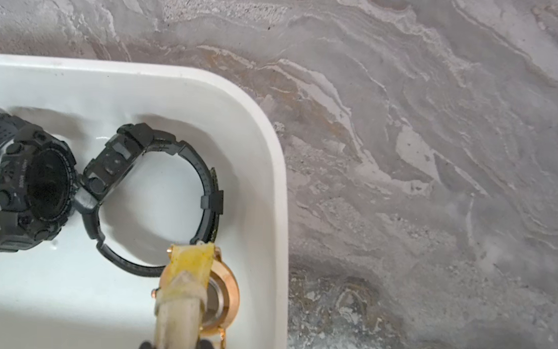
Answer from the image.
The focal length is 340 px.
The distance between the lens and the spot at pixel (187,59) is 9.0 inches.
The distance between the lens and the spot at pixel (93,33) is 8.5 inches.
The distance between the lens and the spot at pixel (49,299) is 6.8 inches.
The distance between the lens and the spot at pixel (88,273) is 7.1 inches.
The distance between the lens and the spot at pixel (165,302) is 4.0 inches.
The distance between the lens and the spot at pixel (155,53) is 8.8 inches.
